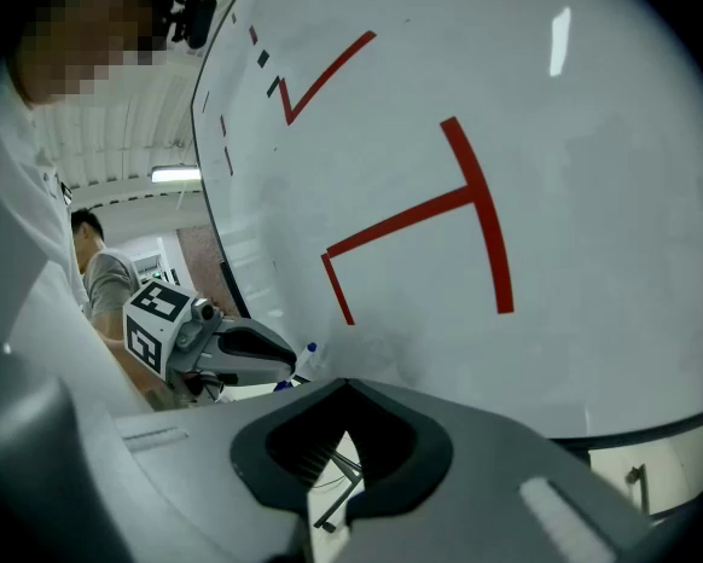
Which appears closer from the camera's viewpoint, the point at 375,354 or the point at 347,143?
the point at 347,143

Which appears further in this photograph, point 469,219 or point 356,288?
point 356,288

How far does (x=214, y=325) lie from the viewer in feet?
0.621

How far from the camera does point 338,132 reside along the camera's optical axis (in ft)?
0.404

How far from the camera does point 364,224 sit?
14.1 cm

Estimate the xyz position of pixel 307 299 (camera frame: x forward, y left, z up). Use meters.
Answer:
(0.230, 0.057, -0.022)

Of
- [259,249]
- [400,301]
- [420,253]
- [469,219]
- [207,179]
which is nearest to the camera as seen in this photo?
[469,219]

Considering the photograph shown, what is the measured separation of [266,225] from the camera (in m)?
0.234

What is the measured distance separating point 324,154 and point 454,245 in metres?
0.129

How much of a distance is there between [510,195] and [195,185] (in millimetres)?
3655

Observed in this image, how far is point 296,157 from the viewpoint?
6.26 inches

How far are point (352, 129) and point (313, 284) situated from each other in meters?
0.158

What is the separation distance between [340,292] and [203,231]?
483.7cm

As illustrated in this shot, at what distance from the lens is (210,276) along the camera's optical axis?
4.055 meters

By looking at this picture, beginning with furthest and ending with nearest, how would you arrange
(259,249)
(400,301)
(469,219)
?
(259,249) → (400,301) → (469,219)

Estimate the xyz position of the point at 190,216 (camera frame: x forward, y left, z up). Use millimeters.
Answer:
(2538, 2883, 1183)

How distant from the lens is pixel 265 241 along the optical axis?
0.251 meters

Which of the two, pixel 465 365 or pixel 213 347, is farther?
pixel 213 347

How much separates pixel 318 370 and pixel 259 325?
0.131 metres

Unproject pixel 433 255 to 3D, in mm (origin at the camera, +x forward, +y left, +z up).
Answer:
(117, -55, 18)

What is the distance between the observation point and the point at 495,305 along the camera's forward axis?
9.9 cm

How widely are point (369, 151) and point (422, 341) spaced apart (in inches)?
6.07

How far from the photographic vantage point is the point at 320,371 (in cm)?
28.4
